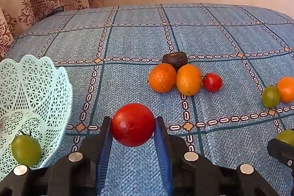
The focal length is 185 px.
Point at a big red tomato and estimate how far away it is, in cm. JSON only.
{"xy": [133, 128], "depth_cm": 10.7}
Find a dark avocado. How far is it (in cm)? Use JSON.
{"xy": [175, 59], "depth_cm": 25.7}
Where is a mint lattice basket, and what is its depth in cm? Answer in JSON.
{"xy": [34, 66], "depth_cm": 23.3}
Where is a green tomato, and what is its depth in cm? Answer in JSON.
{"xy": [25, 149], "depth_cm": 15.3}
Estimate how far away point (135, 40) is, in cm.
33.9
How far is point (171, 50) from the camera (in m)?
0.310
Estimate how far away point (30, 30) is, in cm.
42.8
